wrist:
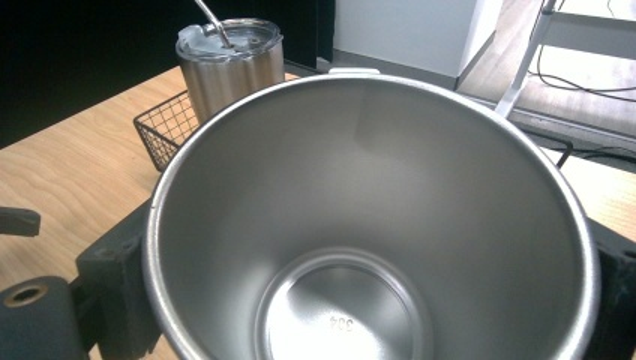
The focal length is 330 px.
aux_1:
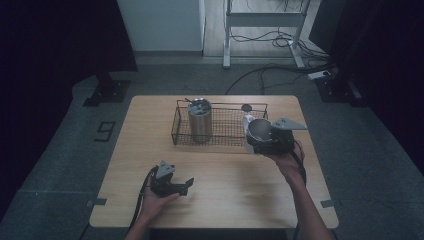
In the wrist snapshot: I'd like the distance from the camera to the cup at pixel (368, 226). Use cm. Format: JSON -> {"answer_cm": 11.4}
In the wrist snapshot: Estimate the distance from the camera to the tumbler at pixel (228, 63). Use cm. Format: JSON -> {"answer_cm": 24.7}
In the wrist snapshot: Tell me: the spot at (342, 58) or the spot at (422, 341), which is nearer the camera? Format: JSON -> {"answer": "spot at (422, 341)"}
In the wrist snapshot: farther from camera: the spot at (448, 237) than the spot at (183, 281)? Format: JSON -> {"answer": true}
